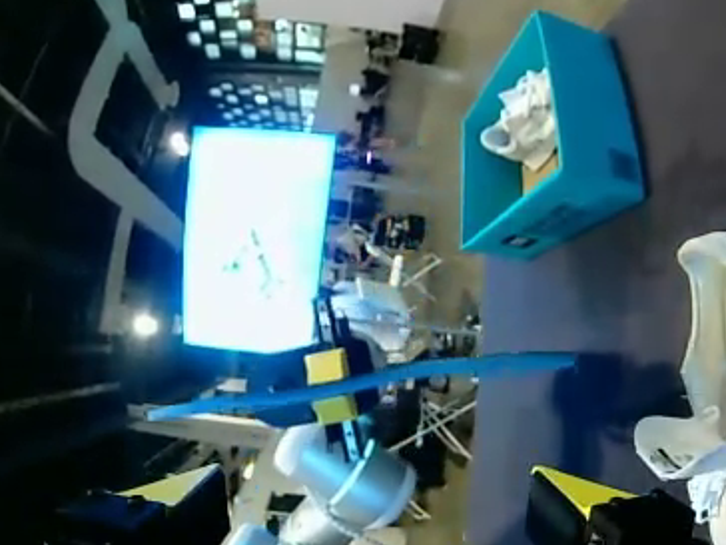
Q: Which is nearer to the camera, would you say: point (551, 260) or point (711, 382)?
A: Closer: point (711, 382)
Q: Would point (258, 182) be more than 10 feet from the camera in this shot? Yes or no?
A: no
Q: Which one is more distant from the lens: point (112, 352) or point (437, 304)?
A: That would be point (112, 352).
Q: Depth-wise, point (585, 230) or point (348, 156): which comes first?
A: Closer: point (585, 230)
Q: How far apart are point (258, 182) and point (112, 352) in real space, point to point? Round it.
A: Around 16 feet.
